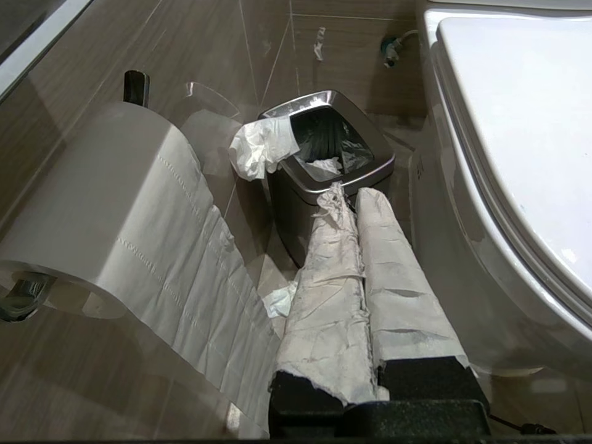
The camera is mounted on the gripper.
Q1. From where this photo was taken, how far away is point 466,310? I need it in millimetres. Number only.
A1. 660

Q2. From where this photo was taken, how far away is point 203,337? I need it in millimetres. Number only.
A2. 292

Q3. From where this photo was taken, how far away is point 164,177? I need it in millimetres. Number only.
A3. 226

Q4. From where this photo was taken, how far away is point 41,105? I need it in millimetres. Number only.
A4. 256

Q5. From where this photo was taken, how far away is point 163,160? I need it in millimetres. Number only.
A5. 226

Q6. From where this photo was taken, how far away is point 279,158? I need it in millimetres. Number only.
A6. 642

